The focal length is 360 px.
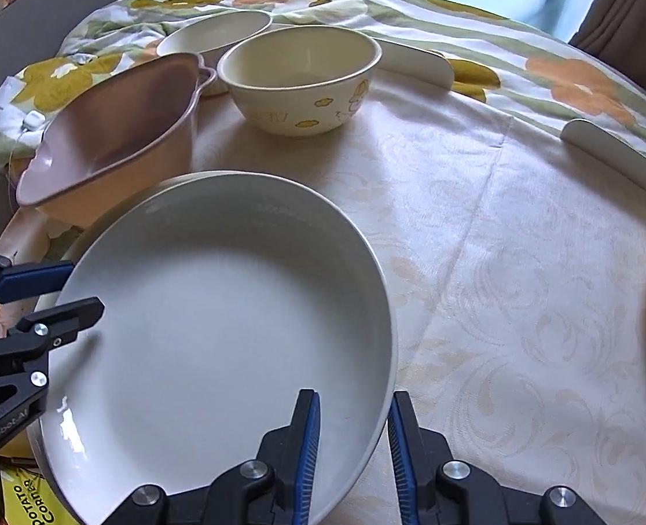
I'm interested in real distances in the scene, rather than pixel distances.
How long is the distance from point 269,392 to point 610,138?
1.003 ft

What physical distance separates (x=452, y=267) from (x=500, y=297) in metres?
0.032

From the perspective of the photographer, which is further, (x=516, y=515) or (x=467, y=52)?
(x=467, y=52)

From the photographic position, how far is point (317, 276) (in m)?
0.158

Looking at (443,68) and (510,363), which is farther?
(443,68)

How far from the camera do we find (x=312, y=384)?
0.138 metres

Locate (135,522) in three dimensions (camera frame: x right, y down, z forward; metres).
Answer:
(-0.042, 0.053, 0.053)

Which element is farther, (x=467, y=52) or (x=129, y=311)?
(x=467, y=52)

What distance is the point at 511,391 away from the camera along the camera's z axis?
15.1cm

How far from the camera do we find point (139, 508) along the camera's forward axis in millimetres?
57

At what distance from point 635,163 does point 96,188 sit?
386mm

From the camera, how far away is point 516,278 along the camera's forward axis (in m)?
0.184

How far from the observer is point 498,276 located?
185 mm

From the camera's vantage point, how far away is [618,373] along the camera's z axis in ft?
0.483

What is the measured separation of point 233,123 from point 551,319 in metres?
0.267

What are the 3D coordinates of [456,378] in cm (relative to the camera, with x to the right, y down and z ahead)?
(6.5, 5.6, 15.7)

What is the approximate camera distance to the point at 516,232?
7.86 inches
